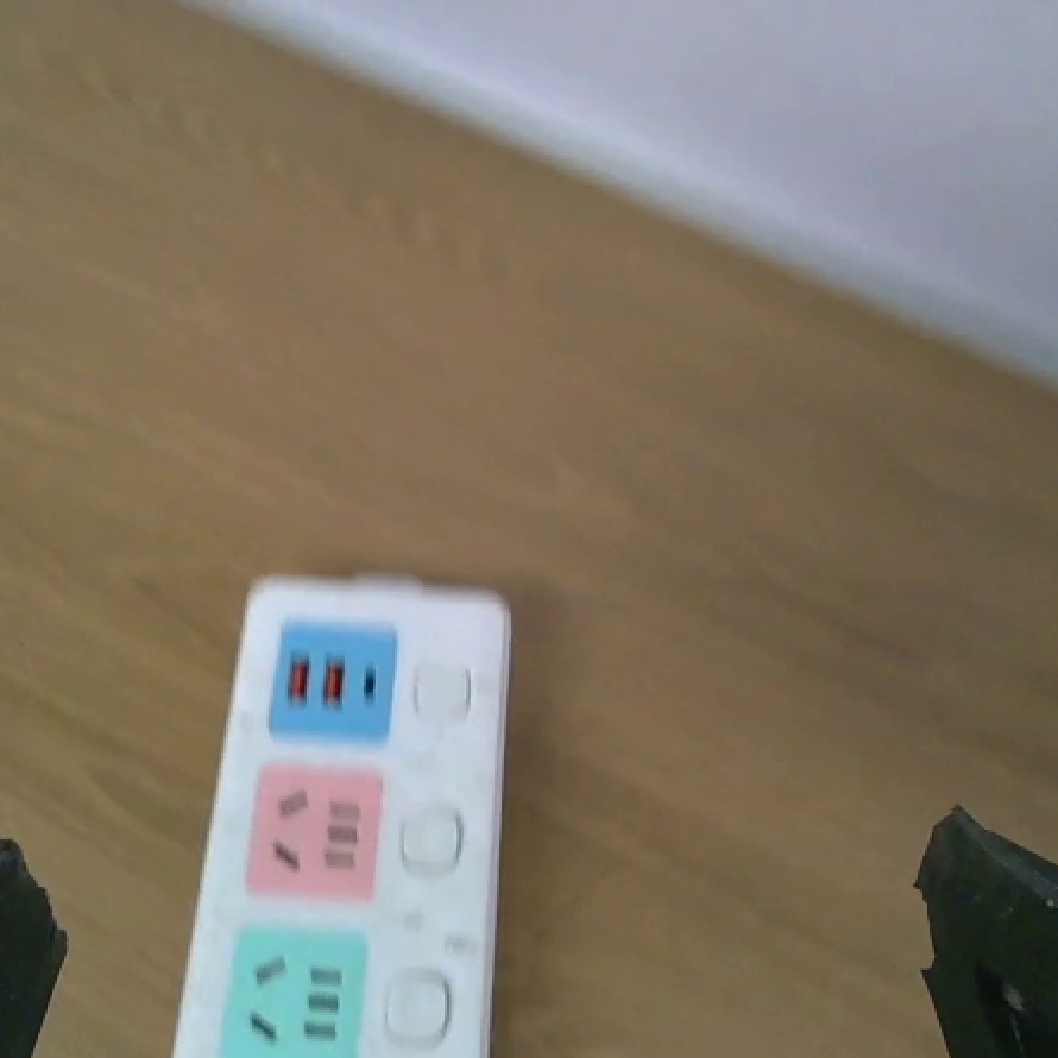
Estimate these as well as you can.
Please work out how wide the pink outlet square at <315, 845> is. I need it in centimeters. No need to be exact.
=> 3 cm
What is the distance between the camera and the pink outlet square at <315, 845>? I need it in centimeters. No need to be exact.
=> 25 cm
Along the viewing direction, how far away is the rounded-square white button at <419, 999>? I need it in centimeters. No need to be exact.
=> 23 cm
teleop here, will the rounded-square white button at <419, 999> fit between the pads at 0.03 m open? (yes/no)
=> yes
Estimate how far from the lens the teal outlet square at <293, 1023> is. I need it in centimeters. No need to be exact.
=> 23 cm
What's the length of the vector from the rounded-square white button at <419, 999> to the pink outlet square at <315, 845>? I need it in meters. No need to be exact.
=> 0.05 m
